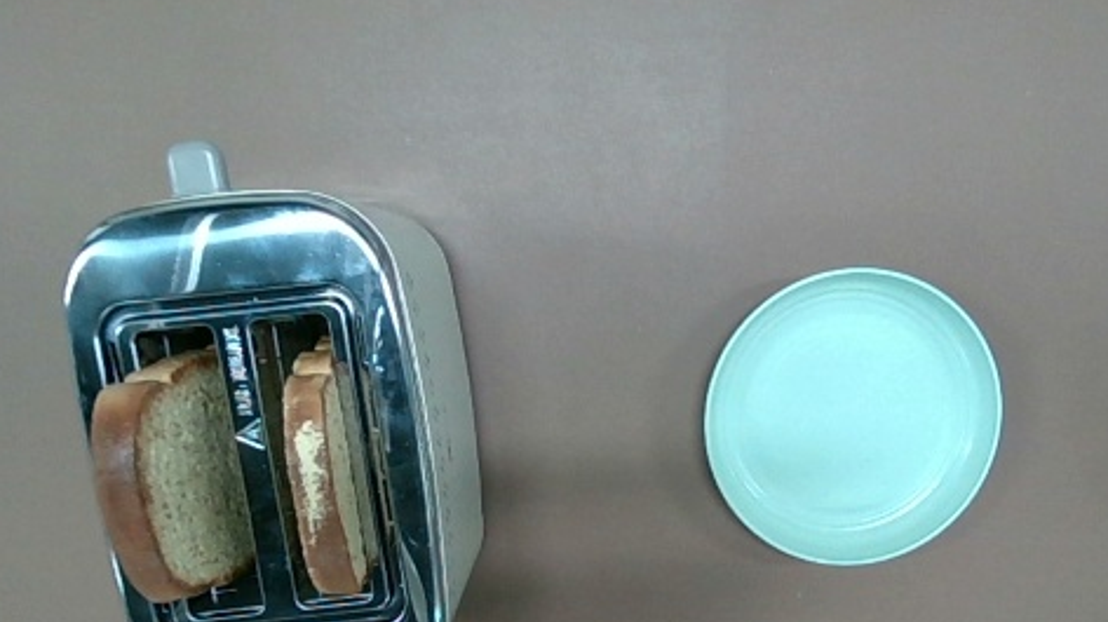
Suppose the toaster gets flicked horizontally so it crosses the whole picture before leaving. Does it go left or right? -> right
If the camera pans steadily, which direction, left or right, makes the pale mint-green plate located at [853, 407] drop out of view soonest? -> left
